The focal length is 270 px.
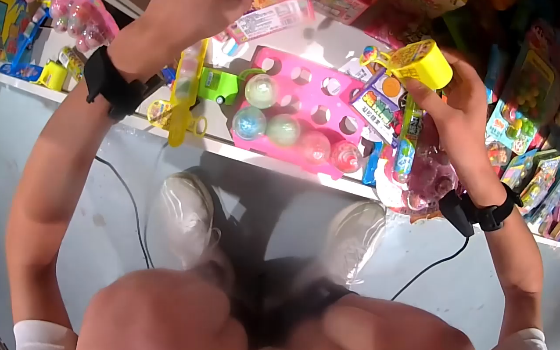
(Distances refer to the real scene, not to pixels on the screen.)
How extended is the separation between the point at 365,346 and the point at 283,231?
373 millimetres

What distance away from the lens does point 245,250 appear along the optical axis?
55.5 cm

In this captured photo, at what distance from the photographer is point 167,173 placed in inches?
20.12

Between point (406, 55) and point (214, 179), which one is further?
point (214, 179)

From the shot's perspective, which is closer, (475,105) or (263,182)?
(475,105)

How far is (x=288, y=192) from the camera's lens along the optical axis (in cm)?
56.1

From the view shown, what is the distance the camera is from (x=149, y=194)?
51.9cm

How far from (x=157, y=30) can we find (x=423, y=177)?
15.33 inches

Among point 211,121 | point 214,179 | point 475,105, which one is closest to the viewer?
point 475,105

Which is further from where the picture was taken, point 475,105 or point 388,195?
point 388,195

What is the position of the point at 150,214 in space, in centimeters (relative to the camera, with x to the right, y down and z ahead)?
(-28.3, 8.8, 53.7)

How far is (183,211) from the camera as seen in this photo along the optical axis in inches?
18.21

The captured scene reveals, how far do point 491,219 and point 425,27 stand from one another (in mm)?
283

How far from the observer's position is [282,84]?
0.347 meters

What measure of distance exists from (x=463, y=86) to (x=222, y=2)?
23.9cm

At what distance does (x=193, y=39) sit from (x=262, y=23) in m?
0.147

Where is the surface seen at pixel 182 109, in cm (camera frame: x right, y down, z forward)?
(-13.0, -8.4, 33.1)

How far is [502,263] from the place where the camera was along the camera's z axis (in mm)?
249

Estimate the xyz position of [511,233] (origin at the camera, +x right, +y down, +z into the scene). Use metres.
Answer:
(0.270, 0.075, 0.228)

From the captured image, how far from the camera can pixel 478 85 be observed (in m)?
0.200

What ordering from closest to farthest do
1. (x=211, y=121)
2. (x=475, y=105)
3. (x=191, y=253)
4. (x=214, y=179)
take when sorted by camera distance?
1. (x=475, y=105)
2. (x=211, y=121)
3. (x=191, y=253)
4. (x=214, y=179)

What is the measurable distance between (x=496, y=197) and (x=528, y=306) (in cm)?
16.8

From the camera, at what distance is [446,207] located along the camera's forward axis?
0.963 ft
